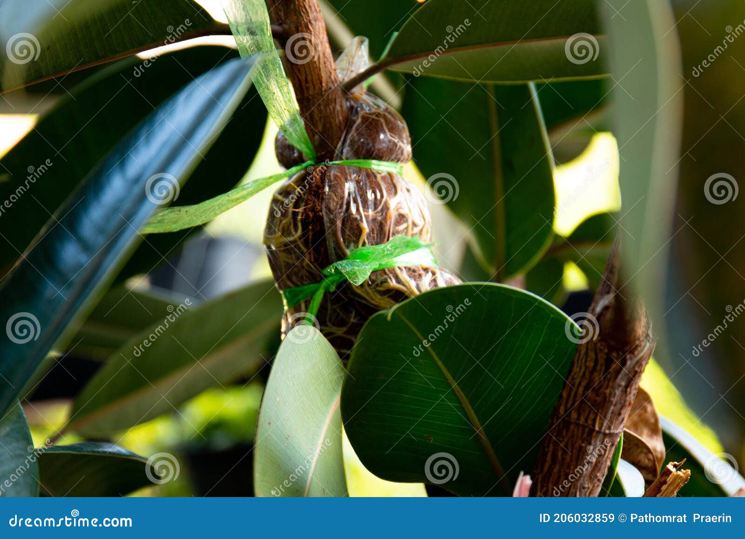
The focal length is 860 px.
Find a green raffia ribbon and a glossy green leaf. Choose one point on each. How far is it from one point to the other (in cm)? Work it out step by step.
Green raffia ribbon: at (242, 194), depth ≈ 37.1 cm
Glossy green leaf: at (457, 387), depth ≈ 35.5 cm
Gap across the image ≈ 12.1 cm
Depth gap = 37.1 - 35.5 = 1.6 cm
Distance = √(gap across the image² + depth gap²) = √(12.1² + 1.6²) = 12.2 cm
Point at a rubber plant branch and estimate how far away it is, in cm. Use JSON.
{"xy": [595, 394], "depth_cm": 31.7}
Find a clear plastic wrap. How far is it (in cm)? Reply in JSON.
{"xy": [348, 217], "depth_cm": 37.6}
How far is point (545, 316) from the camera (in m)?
0.339
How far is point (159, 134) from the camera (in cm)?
30.9
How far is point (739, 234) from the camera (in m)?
0.282
